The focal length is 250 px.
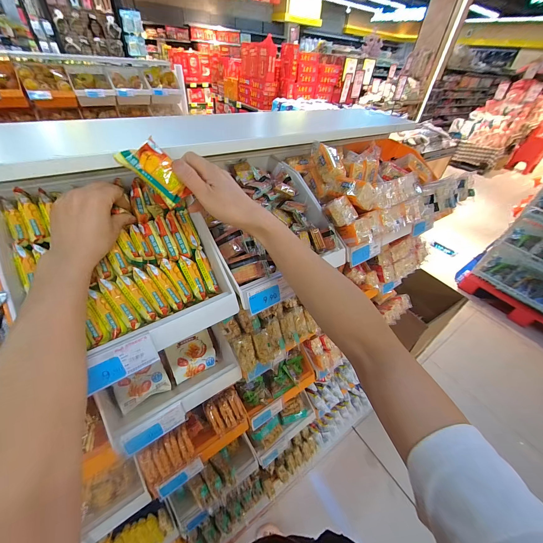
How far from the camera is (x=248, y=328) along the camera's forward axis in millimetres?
452

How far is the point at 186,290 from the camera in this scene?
348 mm

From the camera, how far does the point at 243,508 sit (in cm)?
70.7

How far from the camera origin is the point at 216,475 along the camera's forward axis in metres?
0.60

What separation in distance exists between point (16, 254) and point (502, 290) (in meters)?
2.71

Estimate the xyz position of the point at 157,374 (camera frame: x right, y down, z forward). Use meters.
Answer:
(-0.213, 0.192, 0.457)

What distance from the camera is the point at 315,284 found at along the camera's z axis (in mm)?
293

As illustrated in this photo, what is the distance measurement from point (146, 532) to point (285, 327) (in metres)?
0.56

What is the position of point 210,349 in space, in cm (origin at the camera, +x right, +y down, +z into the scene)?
(-12.8, 16.3, 51.6)

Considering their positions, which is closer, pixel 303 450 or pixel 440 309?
pixel 303 450

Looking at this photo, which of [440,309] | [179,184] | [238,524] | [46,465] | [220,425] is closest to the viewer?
[46,465]

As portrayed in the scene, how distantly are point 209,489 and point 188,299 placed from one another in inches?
21.13

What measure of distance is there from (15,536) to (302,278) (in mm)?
283

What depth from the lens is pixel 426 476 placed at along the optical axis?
201mm

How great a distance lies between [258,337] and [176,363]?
6.92 inches

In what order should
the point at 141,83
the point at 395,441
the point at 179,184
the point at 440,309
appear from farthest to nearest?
the point at 141,83, the point at 440,309, the point at 179,184, the point at 395,441

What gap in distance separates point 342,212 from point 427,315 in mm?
1037

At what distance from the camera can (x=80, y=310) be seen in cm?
24.6

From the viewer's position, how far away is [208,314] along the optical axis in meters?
0.32

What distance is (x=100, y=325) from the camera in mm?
298

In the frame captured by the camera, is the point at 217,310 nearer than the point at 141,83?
Yes

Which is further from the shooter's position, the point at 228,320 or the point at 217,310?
the point at 228,320

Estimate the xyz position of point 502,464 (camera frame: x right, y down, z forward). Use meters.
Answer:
(0.178, 0.149, 0.190)
